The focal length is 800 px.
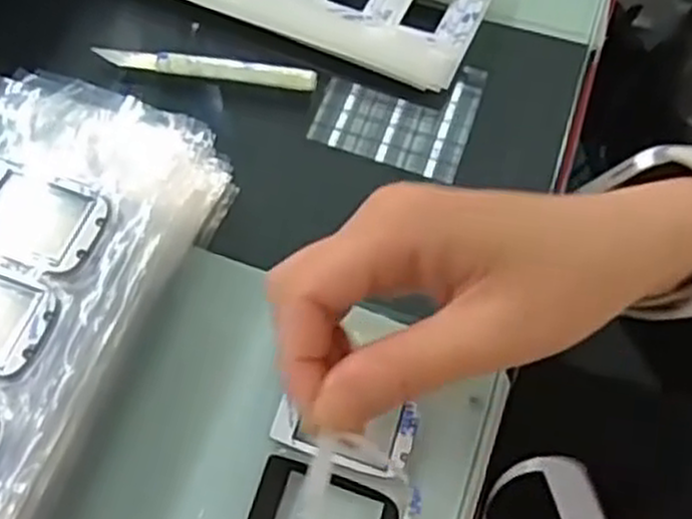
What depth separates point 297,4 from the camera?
1.298ft

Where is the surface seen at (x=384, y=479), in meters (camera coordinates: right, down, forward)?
(0.013, 0.080, 0.300)

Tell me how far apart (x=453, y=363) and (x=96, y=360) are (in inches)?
4.53

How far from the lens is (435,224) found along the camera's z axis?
0.780 ft

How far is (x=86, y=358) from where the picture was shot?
0.254 m

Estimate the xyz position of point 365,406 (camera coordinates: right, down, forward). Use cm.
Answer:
(0.5, 4.3, 24.1)

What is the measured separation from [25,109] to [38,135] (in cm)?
1.2

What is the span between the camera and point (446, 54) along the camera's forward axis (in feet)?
1.266

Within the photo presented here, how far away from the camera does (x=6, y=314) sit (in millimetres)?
254

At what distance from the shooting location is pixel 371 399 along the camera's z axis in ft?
0.791

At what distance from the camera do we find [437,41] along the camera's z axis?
39.1 centimetres

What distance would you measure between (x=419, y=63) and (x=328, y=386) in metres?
0.199

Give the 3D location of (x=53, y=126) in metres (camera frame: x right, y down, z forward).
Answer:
(-0.110, -0.050, 0.290)

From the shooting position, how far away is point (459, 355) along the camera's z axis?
0.240m

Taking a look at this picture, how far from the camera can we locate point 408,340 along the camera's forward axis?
24.1cm
